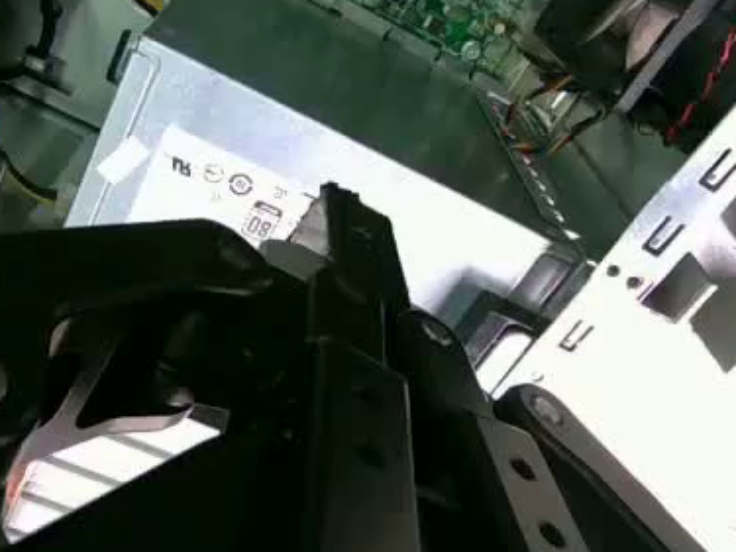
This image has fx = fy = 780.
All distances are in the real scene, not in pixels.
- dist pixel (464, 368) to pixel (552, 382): 4.9 in
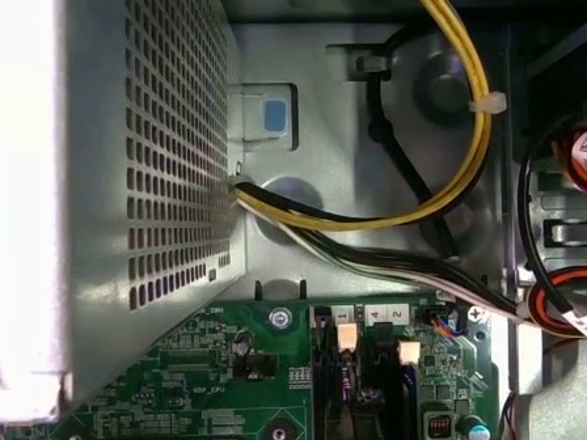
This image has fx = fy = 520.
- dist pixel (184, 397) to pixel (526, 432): 5.4 in
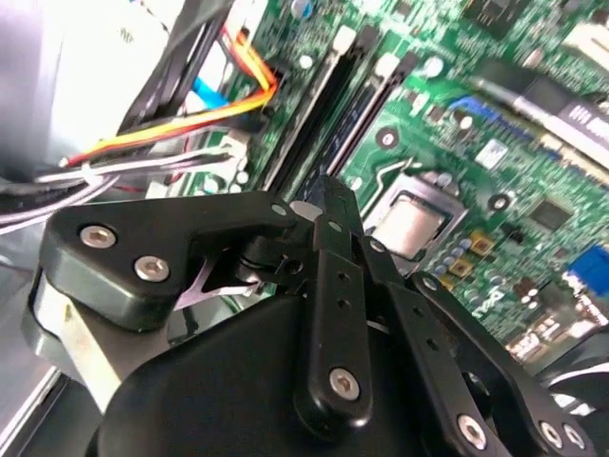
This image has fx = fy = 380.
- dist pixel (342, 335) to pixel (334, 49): 4.9 in
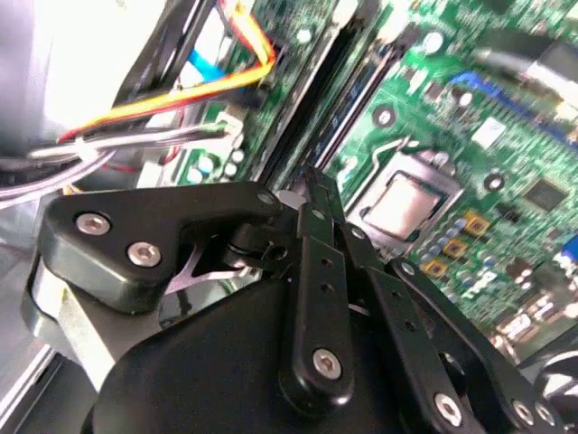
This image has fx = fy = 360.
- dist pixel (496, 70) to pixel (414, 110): 1.8 in
